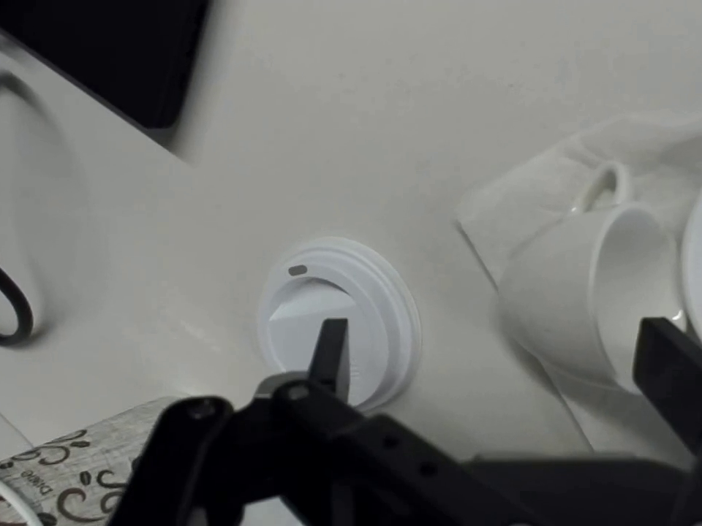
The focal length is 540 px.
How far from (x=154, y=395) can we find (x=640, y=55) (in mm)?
345

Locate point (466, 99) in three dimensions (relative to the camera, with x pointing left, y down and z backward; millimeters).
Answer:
(-48, -68, -220)

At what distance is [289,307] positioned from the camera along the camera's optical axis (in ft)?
0.888

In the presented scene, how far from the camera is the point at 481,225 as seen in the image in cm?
22.9

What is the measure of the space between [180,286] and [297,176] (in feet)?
0.379

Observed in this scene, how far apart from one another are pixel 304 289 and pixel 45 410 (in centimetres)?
30.8

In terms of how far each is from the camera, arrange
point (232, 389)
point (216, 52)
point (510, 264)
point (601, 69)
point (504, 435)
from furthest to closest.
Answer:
1. point (232, 389)
2. point (216, 52)
3. point (504, 435)
4. point (510, 264)
5. point (601, 69)

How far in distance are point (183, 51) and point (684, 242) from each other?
24.9 cm

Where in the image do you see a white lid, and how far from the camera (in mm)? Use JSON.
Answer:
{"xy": [333, 256], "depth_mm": 259}

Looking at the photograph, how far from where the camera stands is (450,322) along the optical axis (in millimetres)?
248

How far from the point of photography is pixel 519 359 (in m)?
0.235

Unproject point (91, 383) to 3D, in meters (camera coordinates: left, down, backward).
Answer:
(0.189, 0.088, -0.410)

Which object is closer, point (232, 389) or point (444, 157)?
point (444, 157)

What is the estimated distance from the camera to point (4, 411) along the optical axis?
0.486 metres

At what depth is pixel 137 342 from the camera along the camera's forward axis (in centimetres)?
37.1

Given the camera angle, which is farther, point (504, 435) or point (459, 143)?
point (504, 435)

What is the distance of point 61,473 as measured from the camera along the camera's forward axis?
0.258 metres

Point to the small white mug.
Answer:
[559,292]

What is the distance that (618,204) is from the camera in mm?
192
